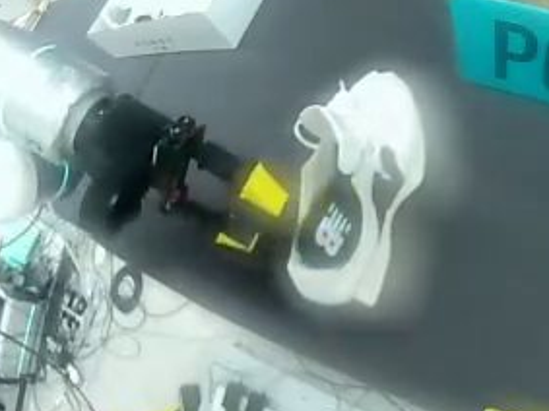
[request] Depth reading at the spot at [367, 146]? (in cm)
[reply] ~40.8cm
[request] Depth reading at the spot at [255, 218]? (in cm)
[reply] ~36.2cm
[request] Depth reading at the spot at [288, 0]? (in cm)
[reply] ~66.5cm
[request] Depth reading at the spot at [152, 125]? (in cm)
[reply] ~33.9cm
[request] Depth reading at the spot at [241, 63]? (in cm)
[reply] ~65.9cm
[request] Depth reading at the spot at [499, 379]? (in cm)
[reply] ~34.9cm
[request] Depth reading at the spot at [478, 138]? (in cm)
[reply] ~44.0cm
